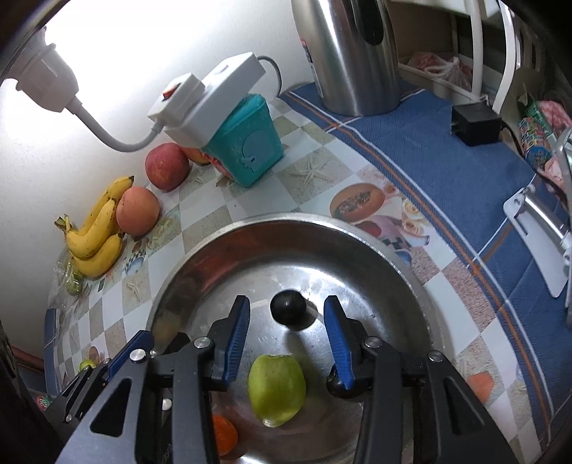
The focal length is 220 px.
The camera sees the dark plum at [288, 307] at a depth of 14.1 centimetres.
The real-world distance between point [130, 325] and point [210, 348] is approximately 23.0 centimetres.
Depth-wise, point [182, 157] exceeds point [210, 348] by 21.4 centimetres.
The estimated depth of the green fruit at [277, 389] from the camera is 11.0 centimetres.
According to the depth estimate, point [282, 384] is 11.2 centimetres from the camera.
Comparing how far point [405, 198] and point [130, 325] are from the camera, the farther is point [130, 325].
